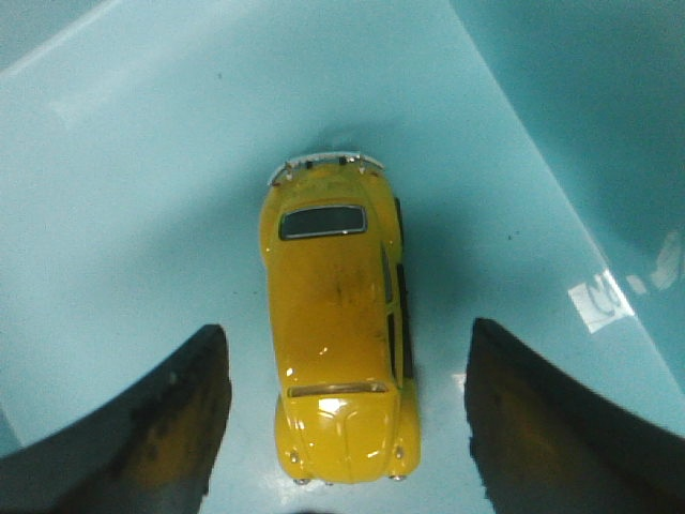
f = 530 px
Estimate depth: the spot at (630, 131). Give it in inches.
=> about 5.3 inches
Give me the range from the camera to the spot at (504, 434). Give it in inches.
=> about 3.7 inches
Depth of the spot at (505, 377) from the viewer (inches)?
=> about 3.6 inches
